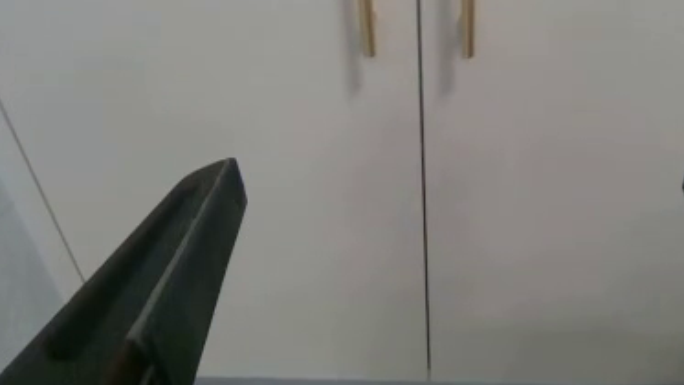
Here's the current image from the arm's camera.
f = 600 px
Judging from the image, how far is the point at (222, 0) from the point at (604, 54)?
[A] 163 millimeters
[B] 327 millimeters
B
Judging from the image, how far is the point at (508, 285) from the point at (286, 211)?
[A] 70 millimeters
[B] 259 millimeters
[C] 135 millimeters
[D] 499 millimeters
B
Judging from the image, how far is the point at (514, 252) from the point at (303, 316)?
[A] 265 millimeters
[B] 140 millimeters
A
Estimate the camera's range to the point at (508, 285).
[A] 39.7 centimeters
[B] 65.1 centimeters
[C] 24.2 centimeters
B
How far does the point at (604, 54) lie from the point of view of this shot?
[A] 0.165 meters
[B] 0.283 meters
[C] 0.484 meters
C
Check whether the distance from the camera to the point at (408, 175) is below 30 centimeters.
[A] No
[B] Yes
A
